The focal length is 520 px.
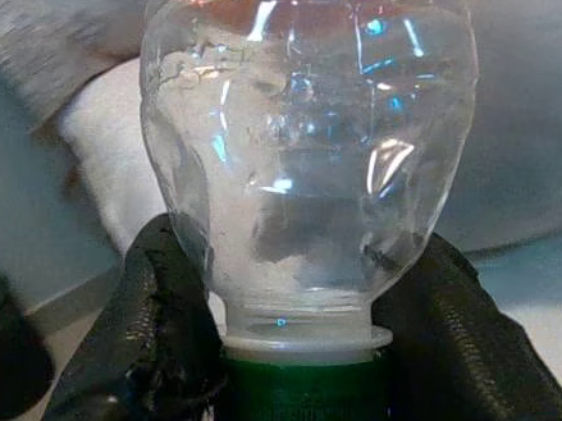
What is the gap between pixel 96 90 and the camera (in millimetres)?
840

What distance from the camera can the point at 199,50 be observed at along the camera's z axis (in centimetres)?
8.1

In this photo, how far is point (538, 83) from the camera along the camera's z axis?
9.40 inches

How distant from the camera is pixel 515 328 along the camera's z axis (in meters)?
0.067

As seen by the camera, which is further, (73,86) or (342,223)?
(73,86)

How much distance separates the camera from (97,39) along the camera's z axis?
2.950 ft

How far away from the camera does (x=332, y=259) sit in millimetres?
74

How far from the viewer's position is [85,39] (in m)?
0.889

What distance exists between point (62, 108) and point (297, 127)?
0.875 metres

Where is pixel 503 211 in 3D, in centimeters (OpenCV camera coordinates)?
(10.7, 0.1, 25.9)

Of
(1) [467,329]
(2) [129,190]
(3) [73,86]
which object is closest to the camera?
(1) [467,329]

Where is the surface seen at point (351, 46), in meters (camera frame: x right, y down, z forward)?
(0.010, -0.024, 0.078)

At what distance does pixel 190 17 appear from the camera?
8.3 centimetres

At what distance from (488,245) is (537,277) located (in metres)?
0.035

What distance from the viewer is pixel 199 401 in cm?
6.6

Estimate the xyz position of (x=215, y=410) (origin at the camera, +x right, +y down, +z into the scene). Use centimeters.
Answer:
(-0.9, 2.8, 7.3)

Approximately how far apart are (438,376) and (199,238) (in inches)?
1.45

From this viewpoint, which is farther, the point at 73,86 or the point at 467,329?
the point at 73,86

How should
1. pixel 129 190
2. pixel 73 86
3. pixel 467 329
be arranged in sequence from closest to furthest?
1. pixel 467 329
2. pixel 129 190
3. pixel 73 86

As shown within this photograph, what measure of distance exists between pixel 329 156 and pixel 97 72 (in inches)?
35.68

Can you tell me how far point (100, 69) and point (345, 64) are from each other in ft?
2.978

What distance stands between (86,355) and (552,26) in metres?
0.253

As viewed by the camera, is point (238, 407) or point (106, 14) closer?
point (238, 407)
